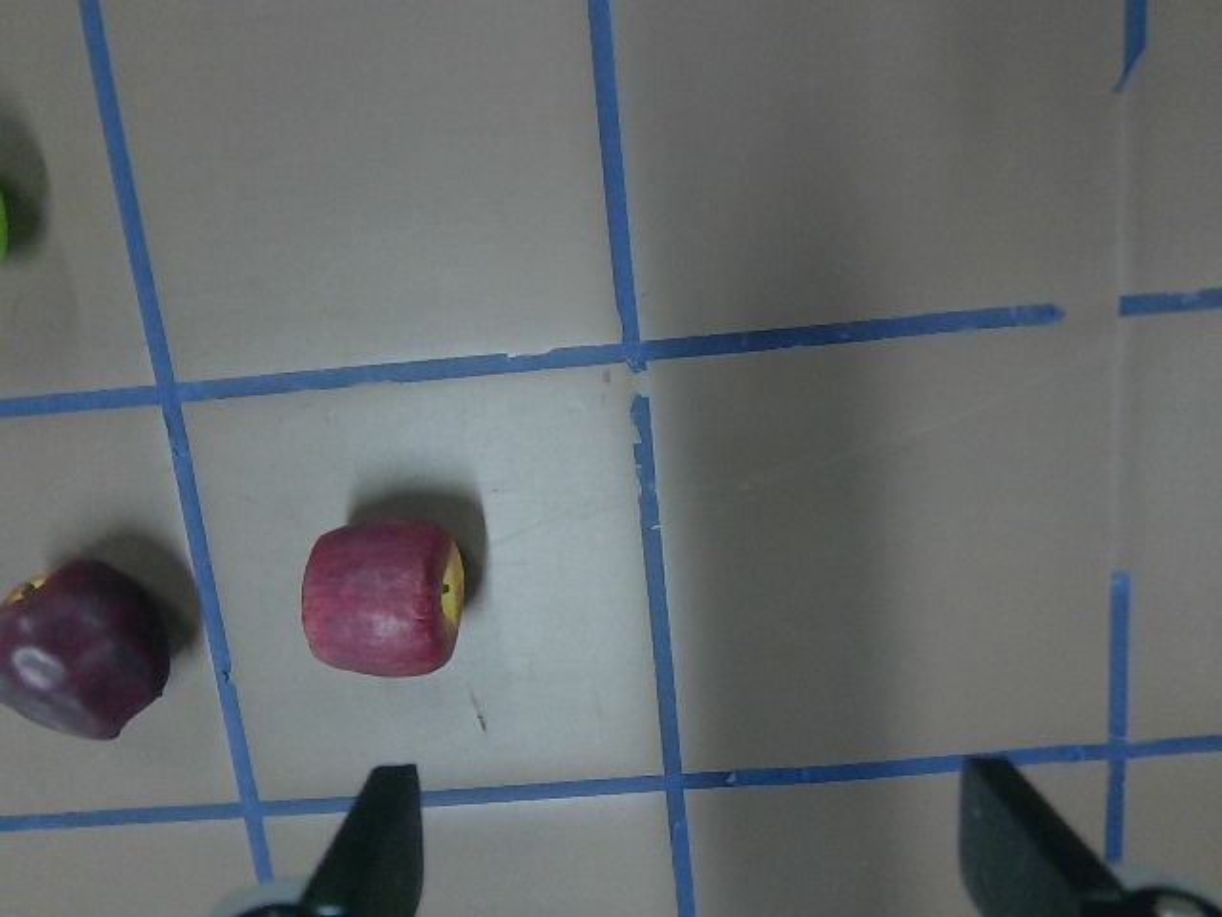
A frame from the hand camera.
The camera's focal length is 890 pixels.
- the red apple at pixel 384,581 aperture needed: 75 mm
- the maroon apple at pixel 83,631 distance to camera: 431 mm
- camera range to the red apple at pixel 384,581: 407 mm
